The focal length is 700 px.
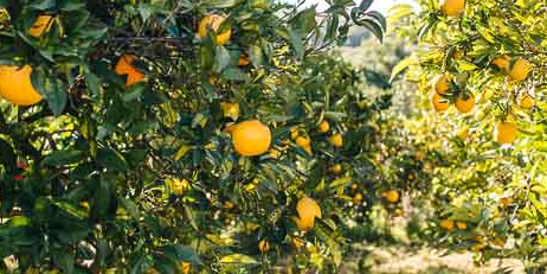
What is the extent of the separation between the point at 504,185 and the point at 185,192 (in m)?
2.71

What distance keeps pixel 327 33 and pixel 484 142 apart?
3.01 m

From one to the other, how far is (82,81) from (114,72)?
35 cm

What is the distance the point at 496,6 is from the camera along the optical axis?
2.49 meters

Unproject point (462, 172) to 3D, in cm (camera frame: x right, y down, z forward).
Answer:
(171, 32, 619)

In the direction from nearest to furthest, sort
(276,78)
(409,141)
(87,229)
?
(87,229) → (276,78) → (409,141)

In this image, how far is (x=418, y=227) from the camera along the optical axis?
12.9 m

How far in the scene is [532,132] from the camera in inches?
95.1

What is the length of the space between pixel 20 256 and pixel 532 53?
169 centimetres

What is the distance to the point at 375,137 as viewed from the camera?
743 cm

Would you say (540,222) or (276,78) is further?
(540,222)

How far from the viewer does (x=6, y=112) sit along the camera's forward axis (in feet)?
8.58

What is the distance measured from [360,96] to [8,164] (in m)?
5.46

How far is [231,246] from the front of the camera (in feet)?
6.73

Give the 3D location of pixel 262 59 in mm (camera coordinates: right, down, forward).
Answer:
(-22, -172, 1615)

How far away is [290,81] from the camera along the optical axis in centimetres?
201

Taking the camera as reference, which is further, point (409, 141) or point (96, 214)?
point (409, 141)

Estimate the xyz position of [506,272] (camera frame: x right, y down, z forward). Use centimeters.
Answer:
(74, 43, 213)

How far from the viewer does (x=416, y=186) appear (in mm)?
10046

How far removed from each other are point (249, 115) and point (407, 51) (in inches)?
1240

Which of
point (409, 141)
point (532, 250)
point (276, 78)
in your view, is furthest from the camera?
point (409, 141)

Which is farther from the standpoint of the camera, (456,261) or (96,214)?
(456,261)

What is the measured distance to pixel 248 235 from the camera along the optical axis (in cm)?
277
